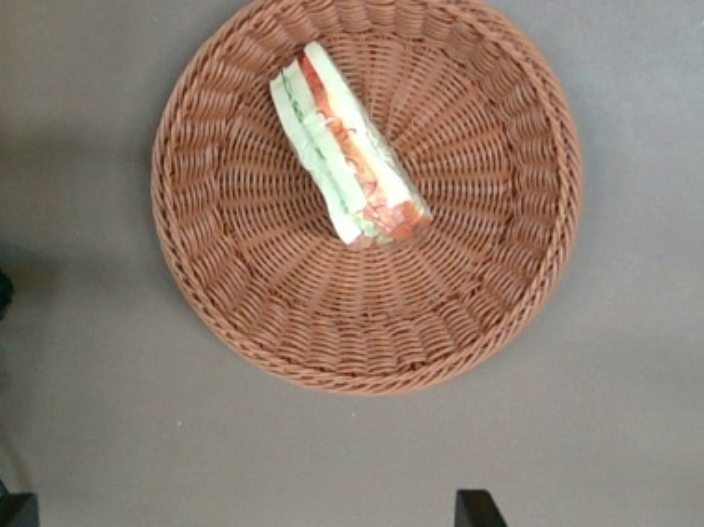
### Give me the depth of the point at (x=47, y=442). Use cm.
Approximately 60.0 centimeters.

### Report the depth value at the basket located at (x=494, y=274). Use cm.
Approximately 53.8 centimeters.

### What distance is there between the point at (x=667, y=155) and the basket located at (x=494, y=274) (cm)?
Approximately 16.0 centimeters.

### Is the sandwich located at (x=347, y=142) nearer than 20 centimeters to the camera or not? Write 1 for yes and 0 for no.
0

